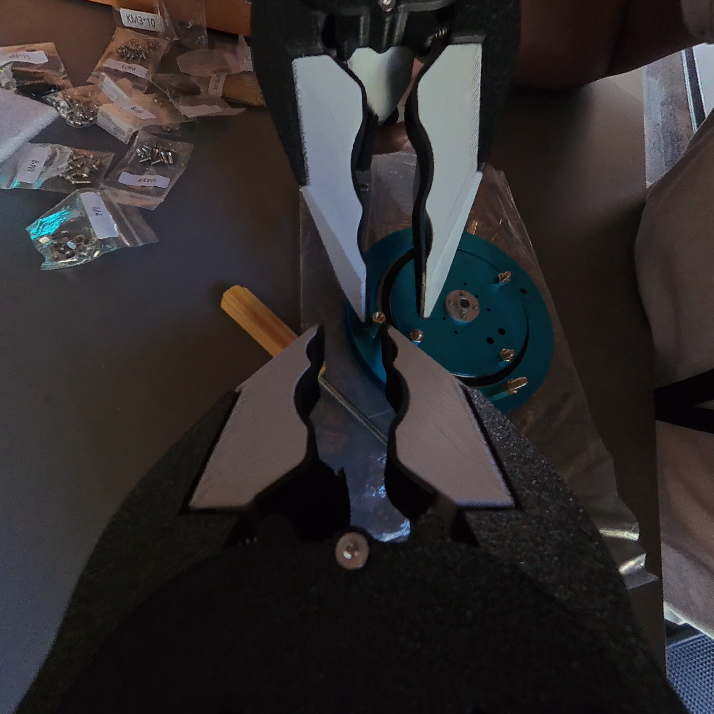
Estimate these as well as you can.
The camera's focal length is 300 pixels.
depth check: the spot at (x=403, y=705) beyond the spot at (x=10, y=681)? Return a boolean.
False
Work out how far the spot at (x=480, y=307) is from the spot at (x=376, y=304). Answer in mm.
59 mm.
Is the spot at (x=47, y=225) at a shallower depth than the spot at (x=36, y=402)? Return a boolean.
False
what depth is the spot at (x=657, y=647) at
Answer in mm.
146 mm.
